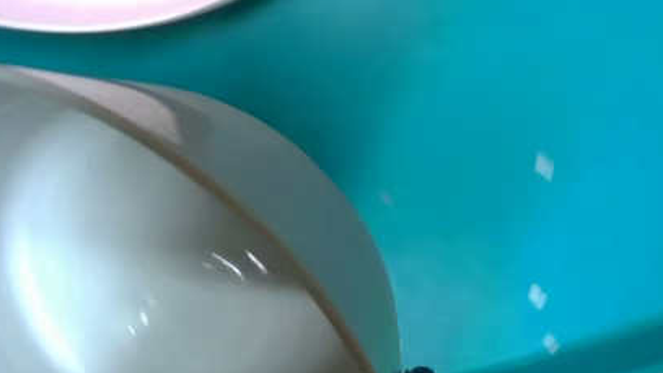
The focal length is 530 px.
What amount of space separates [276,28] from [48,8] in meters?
0.06

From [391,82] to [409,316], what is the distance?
79 mm

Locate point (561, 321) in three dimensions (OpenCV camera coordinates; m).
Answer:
(0.083, 0.049, 0.182)

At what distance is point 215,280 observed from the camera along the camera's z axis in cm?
15.3

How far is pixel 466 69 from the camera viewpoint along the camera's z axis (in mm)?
162

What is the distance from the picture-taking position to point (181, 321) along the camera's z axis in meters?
0.15

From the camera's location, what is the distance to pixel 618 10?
0.523ft

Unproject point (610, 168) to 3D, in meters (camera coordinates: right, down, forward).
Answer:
(0.095, -0.006, 0.170)

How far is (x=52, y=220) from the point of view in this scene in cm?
14.9

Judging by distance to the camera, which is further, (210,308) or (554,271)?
(554,271)

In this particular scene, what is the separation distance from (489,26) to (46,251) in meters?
0.14

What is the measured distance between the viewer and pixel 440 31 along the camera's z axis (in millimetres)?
160

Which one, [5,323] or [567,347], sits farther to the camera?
[567,347]

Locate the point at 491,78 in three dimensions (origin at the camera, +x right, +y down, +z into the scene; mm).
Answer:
(50, -34, 163)

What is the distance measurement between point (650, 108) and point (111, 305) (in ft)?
0.58

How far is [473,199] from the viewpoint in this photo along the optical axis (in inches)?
6.73

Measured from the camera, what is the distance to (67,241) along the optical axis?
0.493 ft

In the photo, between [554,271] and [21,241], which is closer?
[21,241]

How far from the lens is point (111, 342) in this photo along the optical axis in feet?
0.50

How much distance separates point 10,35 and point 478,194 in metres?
0.14

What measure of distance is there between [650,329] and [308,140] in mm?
144
